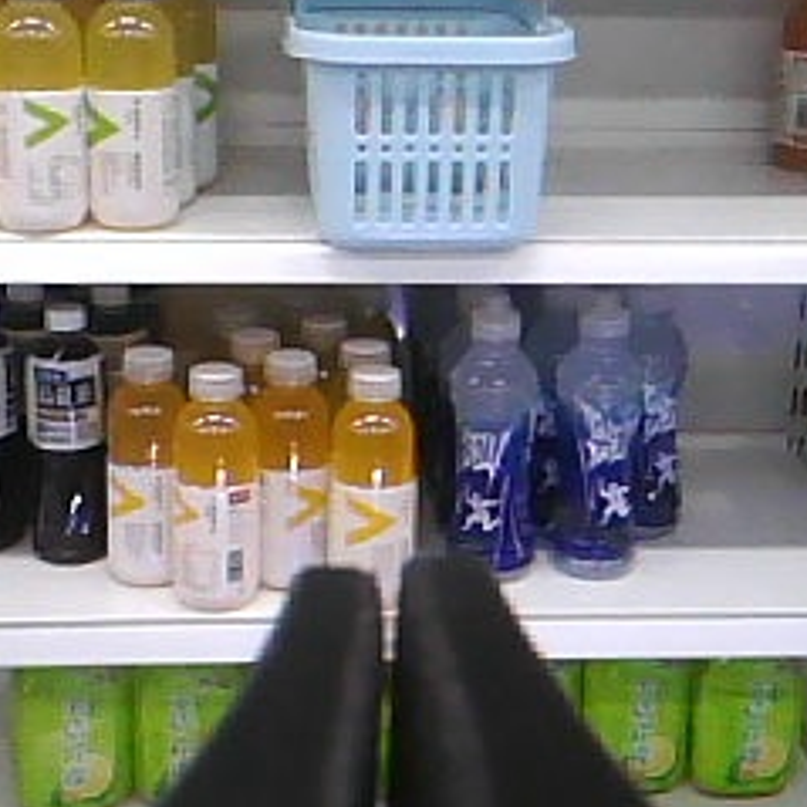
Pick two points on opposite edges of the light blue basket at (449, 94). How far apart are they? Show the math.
Real span ≈ 13.8 cm
Opposite edges: (308, 94), (548, 94)
Span in pixels = 548 - 308 = 240 px
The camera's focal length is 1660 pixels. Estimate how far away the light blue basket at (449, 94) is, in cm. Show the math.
Depth = focal length * real span / span in pixels = 1660 * 13.8 / 240 = 95.5 cm
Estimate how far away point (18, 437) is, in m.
1.113
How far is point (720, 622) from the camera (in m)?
1.091
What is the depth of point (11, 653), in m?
1.043
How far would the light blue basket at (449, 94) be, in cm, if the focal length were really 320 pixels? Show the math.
Depth = focal length * real span / span in pixels = 320 * 13.8 / 240 = 18.4 cm
